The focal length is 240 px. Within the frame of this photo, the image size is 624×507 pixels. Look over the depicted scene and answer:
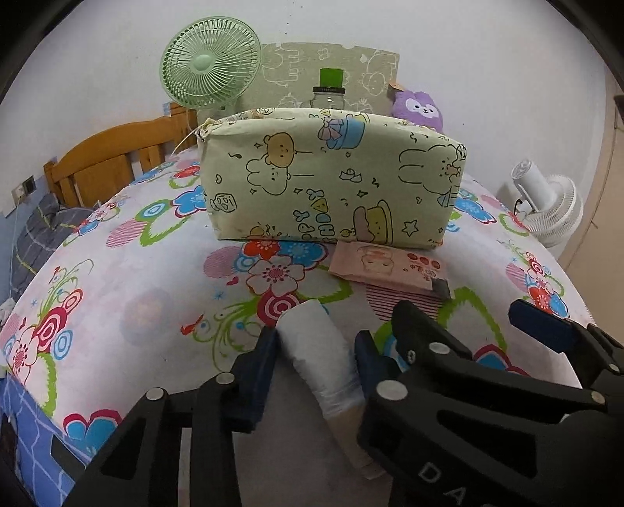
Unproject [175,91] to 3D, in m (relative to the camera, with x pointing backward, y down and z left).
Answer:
(-0.323, -0.370, 0.285)

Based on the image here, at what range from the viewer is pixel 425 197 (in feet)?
0.526

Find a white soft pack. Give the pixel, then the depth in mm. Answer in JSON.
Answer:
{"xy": [320, 371], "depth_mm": 91}

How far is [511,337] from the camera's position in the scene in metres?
0.127

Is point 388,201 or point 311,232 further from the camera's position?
point 311,232

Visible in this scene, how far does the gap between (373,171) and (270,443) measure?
169 mm

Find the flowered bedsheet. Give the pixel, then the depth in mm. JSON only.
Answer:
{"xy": [137, 281], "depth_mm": 156}

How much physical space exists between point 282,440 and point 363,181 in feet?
0.529

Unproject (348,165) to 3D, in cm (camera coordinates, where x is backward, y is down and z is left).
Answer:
(-14.8, -7.1, -2.3)

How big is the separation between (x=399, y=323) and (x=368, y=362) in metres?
0.031

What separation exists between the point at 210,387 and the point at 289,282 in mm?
102

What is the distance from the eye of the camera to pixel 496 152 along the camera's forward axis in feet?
1.802

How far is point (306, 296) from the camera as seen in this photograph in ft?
0.506

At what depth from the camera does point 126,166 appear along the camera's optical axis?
1.929ft

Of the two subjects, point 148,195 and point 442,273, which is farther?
point 148,195

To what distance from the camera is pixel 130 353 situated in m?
0.110

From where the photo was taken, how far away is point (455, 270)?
0.179 meters

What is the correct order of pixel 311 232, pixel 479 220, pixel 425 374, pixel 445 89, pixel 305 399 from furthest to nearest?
pixel 445 89
pixel 479 220
pixel 311 232
pixel 305 399
pixel 425 374

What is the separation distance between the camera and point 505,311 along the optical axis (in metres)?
0.146
